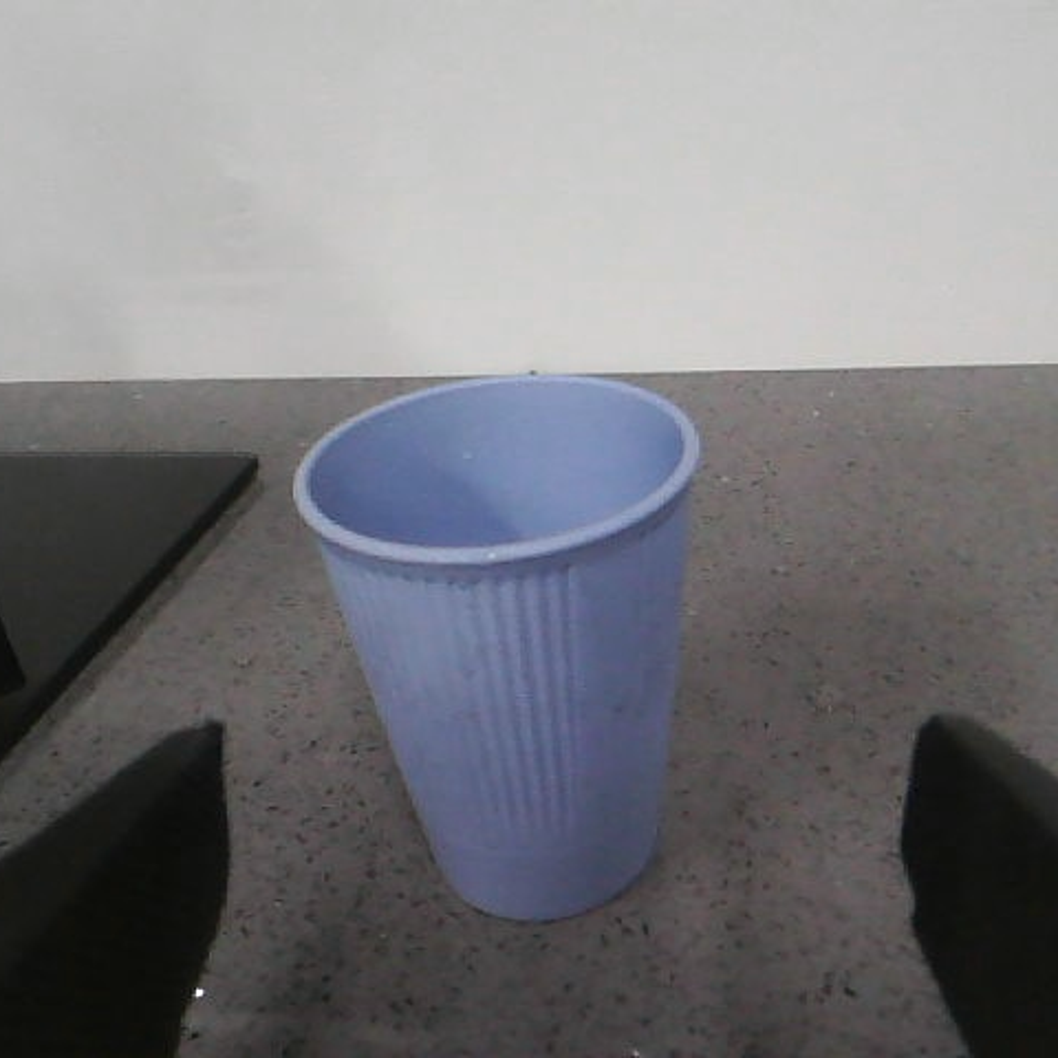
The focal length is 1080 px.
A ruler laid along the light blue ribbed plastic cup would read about 0.120 meters.
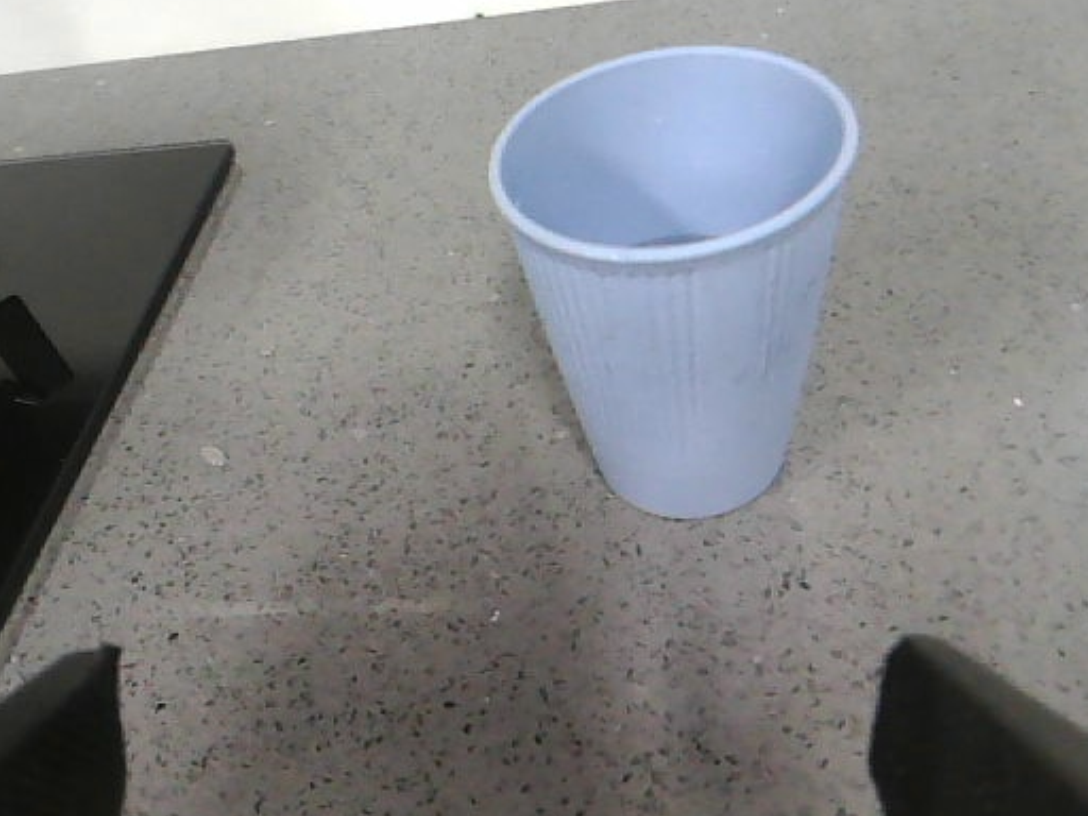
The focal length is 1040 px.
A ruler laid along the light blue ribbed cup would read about 0.113 meters.
